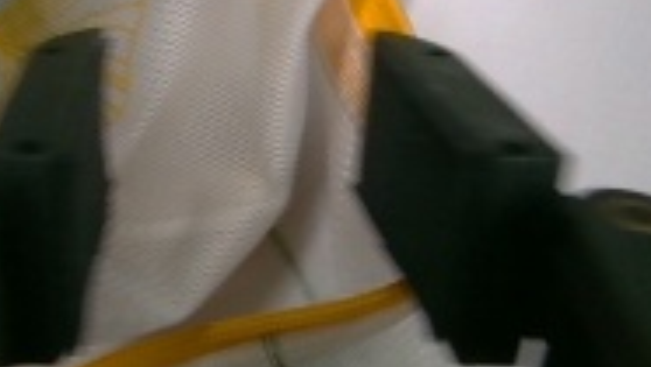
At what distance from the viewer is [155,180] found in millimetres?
100

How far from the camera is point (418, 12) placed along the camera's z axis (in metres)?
0.131

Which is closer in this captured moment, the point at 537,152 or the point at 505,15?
the point at 537,152

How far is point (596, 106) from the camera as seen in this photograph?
13.9 cm

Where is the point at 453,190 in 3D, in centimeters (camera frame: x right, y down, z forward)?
(1.2, 0.0, 7.9)

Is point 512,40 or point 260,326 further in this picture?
point 512,40

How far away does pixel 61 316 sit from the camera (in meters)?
0.075

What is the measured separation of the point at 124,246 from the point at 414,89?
4.4cm

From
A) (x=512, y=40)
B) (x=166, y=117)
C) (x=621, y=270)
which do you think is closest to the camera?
(x=621, y=270)

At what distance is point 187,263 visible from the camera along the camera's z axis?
4.02 inches

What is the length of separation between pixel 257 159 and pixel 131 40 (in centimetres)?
2.3

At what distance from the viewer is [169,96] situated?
9.9 cm

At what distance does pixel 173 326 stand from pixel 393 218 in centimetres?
3.5

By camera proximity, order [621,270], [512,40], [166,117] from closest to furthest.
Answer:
1. [621,270]
2. [166,117]
3. [512,40]

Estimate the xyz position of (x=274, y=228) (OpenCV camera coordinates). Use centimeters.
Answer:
(-0.7, 0.6, 10.7)

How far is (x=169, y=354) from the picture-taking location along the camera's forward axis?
10.3 cm

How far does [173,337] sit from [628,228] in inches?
2.27

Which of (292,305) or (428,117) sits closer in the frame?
(428,117)

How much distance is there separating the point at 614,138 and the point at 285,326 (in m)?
0.068

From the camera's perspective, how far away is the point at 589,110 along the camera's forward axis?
5.47 inches

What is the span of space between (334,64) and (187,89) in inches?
0.84

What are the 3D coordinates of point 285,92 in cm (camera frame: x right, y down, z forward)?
(-0.5, -1.2, 10.0)

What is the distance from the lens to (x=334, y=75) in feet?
0.351
